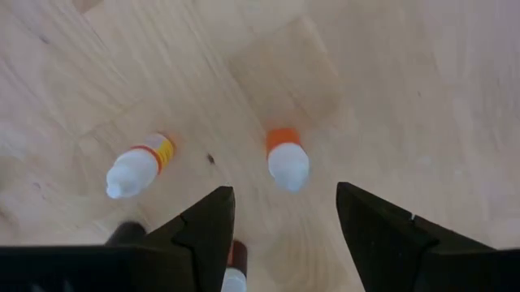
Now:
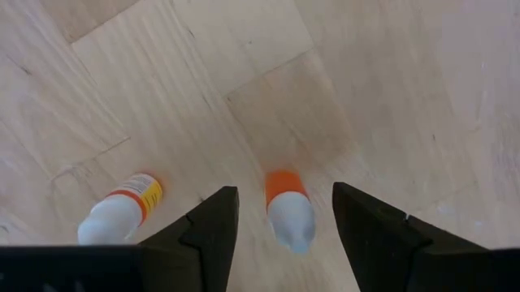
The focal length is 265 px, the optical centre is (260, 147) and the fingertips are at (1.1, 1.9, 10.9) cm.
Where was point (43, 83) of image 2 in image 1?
[61, 52]
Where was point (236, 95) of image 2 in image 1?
[237, 58]
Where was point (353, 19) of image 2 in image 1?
out of view
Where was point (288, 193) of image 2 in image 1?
[286, 144]
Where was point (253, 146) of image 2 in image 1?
[253, 105]
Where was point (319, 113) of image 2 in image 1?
[314, 74]
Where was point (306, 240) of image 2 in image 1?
[301, 181]
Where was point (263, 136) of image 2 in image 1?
[263, 96]
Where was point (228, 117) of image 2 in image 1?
[230, 79]
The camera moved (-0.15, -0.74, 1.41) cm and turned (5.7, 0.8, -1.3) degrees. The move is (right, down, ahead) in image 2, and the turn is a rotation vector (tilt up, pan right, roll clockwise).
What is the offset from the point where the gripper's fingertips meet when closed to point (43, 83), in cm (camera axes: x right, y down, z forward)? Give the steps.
Same point in image 1: (61, 52)
Lens distortion: small
Without the rotation = (61, 52) rotated by (-5.7, -0.8, 1.3) degrees = (63, 76)
Parallax in x = 63 - 43 = 20 px
Pixels from centre = 63 - 260 = -197 px
Depth = (focal length × move right - pixels from centre × move ahead) / parallax = (265 × (-0.15) - (-197) × 1.41) / 20 = (-39.75 - (-277.77)) / 20 = 238.02 / 20 = 11.9 cm
Right of the camera ≈ -9.9 cm
Down from the camera ≈ -2.9 cm
Offset = (right, down, depth) - fingertips = (-9.9, -2.9, 11.9) - (1.1, 1.9, 10.9) = (-11.0, -4.8, 1.0) cm
Is that point where the fingertips would close? no
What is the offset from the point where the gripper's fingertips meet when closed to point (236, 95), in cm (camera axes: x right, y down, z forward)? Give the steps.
Same point in image 1: (237, 58)
Lens distortion: small
Without the rotation = (237, 58) rotated by (-5.7, -0.8, 1.3) degrees = (236, 86)
Parallax in y = 86 - 95 = -9 px, too small to triangulate
Estimated depth ≈ 12.0 cm
Right of the camera = (x - centre x) × depth / focal length = (236 - 260) × 12.0 / 265 = -1.1 cm
Down from the camera = (y - centre y) × depth / focal length = (95 - 147) × 12.0 / 265 = -2.4 cm
Offset = (right, down, depth) - fingertips = (-1.1, -2.4, 12.0) - (1.1, 1.9, 10.9) = (-2.2, -4.3, 1.1) cm
Is that point where the fingertips would close? no
